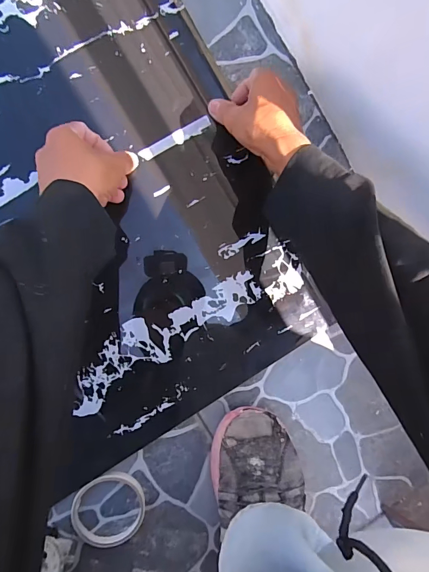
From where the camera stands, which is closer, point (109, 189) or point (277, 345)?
point (109, 189)

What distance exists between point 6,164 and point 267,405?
41.8 centimetres

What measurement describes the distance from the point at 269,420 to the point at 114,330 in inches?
8.45

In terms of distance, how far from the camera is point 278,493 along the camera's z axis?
1.465ft

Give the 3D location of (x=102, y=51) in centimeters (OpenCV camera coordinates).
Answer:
(-12.6, -26.2, 42.8)

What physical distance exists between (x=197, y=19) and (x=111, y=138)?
179 mm

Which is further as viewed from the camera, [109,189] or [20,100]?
[20,100]

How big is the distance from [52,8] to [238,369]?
45.9 centimetres

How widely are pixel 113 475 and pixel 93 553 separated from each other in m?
0.102

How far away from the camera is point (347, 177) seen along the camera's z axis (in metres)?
0.324

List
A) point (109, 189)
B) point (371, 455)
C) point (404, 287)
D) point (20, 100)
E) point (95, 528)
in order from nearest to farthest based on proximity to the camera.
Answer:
point (404, 287)
point (109, 189)
point (20, 100)
point (95, 528)
point (371, 455)

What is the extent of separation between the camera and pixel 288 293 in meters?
0.474

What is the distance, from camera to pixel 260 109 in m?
0.373

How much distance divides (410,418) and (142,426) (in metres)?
0.302

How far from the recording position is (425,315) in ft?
0.870

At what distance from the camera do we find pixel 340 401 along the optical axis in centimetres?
50.4

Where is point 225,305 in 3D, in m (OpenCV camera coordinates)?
(0.013, 0.023, 0.464)

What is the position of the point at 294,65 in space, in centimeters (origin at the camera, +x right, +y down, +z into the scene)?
(9.8, -27.1, 46.9)

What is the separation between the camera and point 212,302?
1.515 feet

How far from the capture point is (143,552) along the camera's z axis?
0.473m

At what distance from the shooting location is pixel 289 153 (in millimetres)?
355

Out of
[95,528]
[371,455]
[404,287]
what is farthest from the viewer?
[371,455]
